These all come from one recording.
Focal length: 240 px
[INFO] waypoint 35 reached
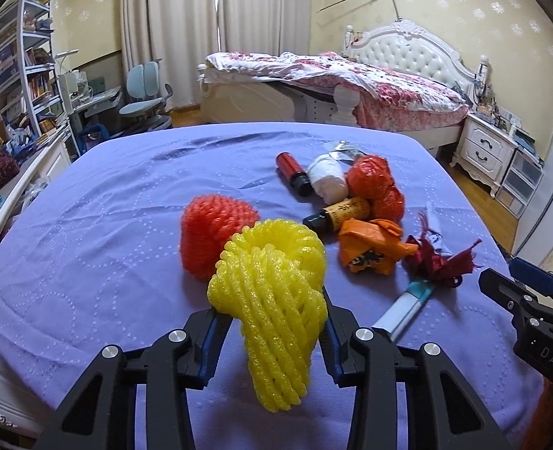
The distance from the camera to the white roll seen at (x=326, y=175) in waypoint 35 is 22.5 centimeters.
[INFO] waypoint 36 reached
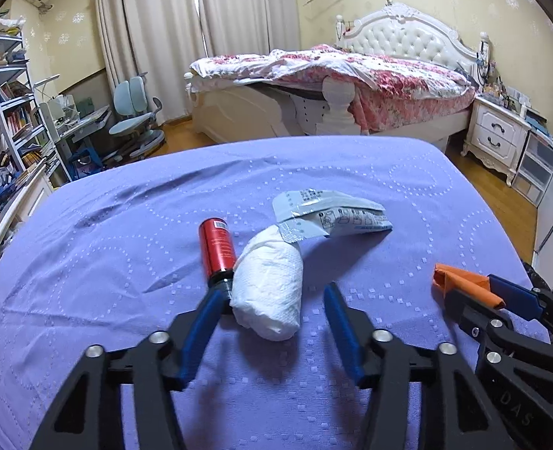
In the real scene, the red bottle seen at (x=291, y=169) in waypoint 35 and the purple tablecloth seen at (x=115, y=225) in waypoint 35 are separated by 21.6 centimeters, point to point.
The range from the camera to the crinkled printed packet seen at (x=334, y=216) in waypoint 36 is 13.7 centimeters.
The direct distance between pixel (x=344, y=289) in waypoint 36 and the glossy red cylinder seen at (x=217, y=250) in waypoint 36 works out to 8.6 centimeters.
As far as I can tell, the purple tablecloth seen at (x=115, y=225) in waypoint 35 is 22.3 centimeters from the camera.
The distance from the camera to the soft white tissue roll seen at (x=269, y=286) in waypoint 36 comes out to 10.6 centimeters.
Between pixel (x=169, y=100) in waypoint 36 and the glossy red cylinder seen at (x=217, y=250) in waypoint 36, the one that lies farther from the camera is pixel (x=169, y=100) in waypoint 36.
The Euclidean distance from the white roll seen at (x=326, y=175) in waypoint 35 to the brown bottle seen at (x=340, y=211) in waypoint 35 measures 4.1 centimeters.
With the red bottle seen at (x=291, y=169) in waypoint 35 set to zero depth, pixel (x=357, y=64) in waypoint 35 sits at 154.8 centimeters.
